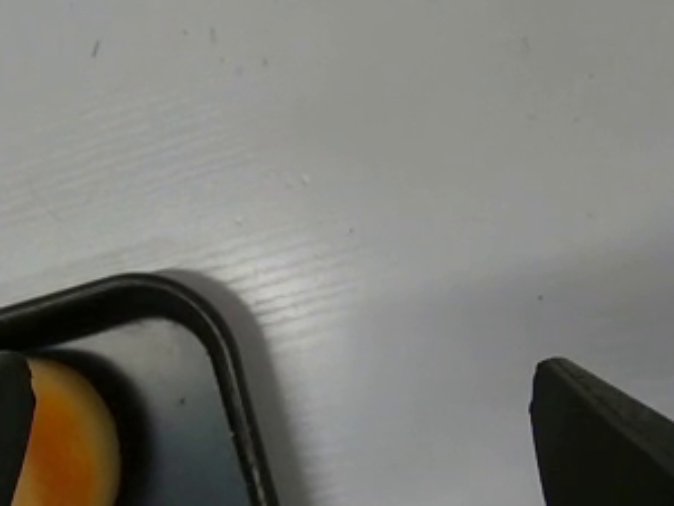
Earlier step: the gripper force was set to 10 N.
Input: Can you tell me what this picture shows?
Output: A close view of a pale, slightly marked surface with the corner of a dark tray holding a rounded yellow-orange item, and dark gripper fingers at the edges.
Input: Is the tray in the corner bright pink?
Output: No, the tray is black.
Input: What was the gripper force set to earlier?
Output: 10 N
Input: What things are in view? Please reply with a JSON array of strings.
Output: ["pale surface", "dark tray", "rounded yellow-orange item", "dark gripper fingers"]
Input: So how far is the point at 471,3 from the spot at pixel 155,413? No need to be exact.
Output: 19 cm
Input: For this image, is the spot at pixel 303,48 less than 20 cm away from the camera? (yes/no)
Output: no
